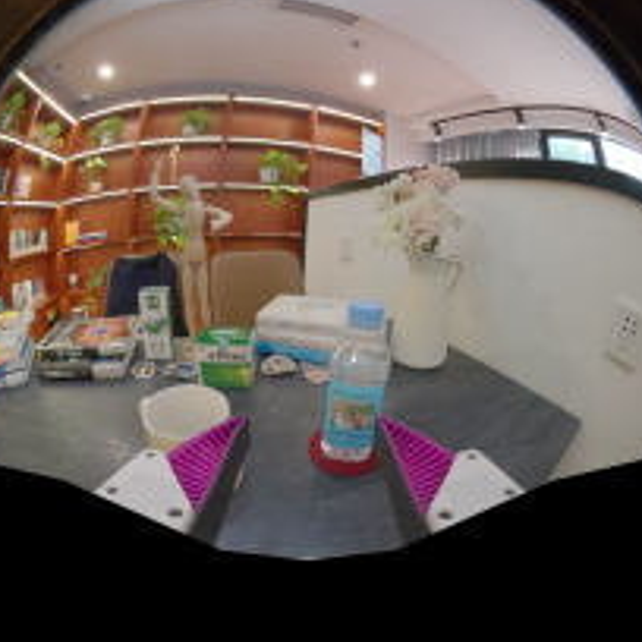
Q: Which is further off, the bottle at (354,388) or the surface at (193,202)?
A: the surface at (193,202)
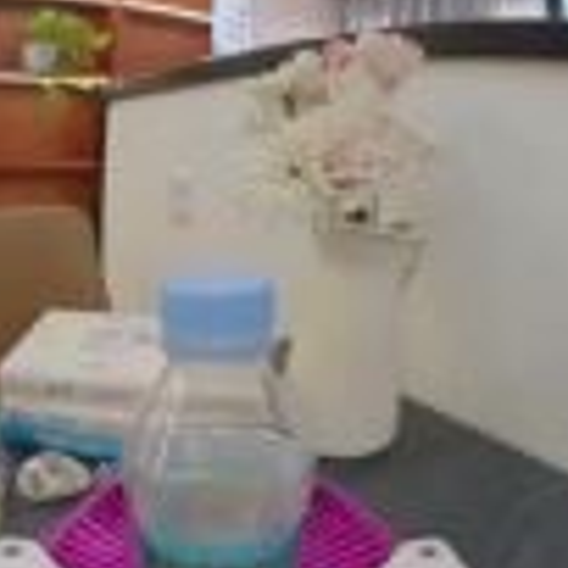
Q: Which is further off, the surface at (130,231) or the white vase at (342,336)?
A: the surface at (130,231)
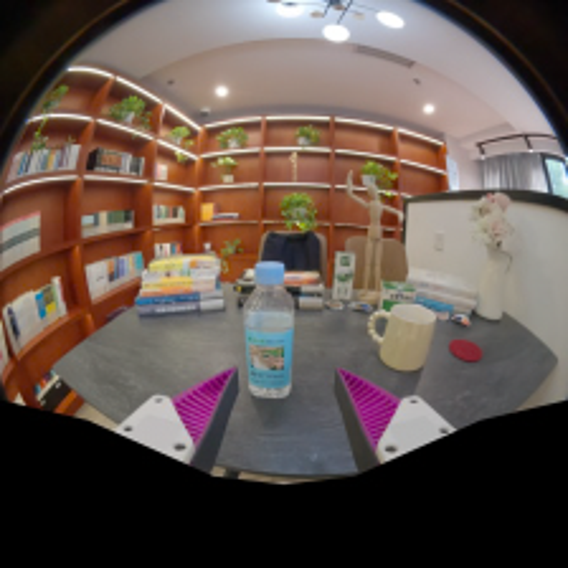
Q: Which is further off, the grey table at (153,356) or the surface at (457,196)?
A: the surface at (457,196)
